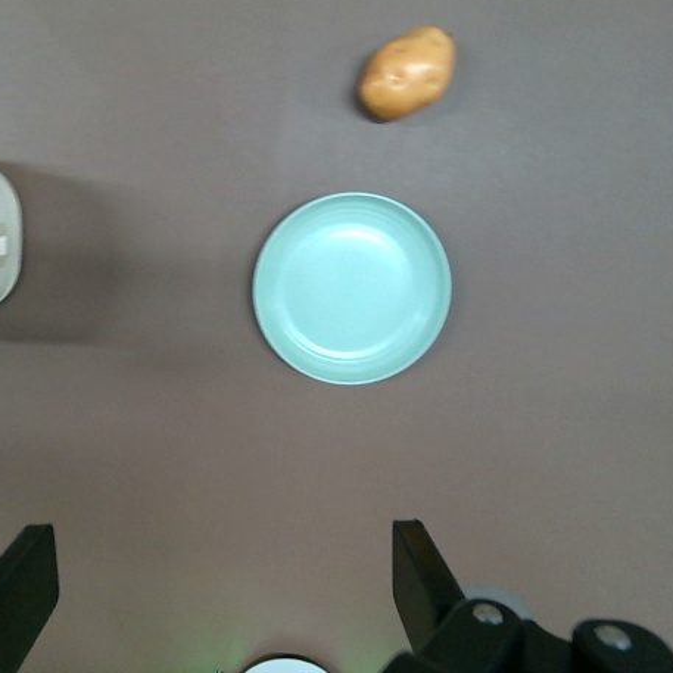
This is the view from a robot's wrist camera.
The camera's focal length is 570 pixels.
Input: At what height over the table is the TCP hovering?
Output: 45.5 cm
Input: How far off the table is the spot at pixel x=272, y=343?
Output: 2.4 cm
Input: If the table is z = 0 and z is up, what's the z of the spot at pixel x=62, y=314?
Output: 0.0 cm
